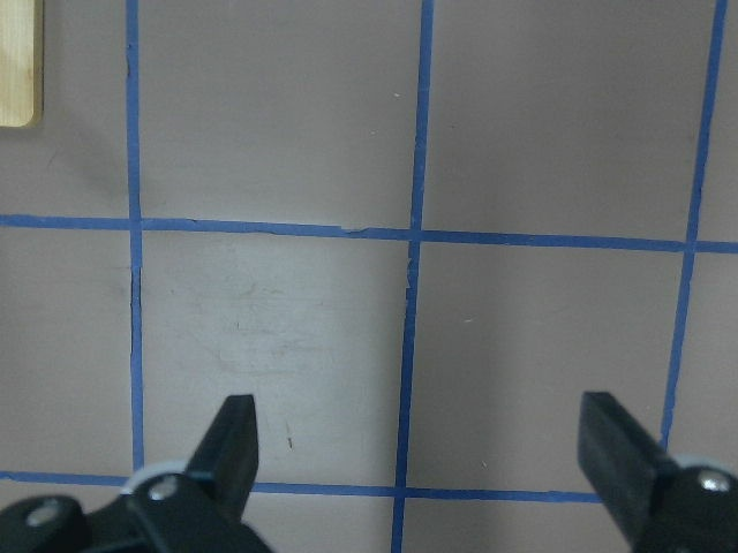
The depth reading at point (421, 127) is 45.0cm.
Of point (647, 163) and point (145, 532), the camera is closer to point (145, 532).
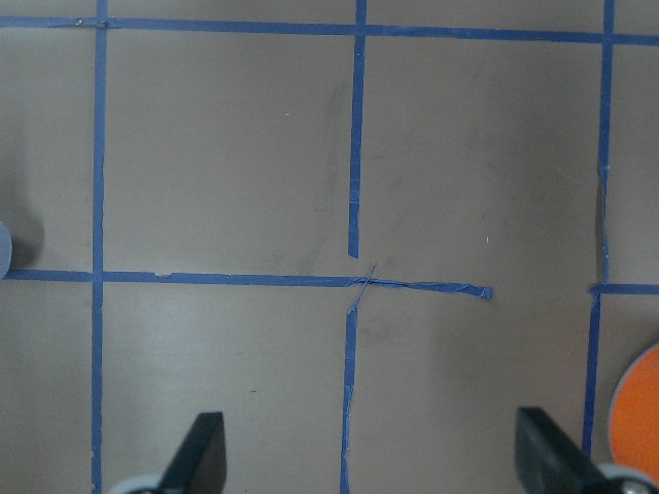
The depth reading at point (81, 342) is 45.8cm.
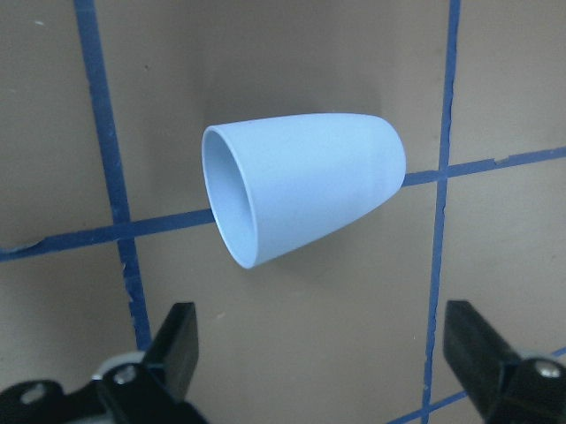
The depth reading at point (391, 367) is 37.2cm.
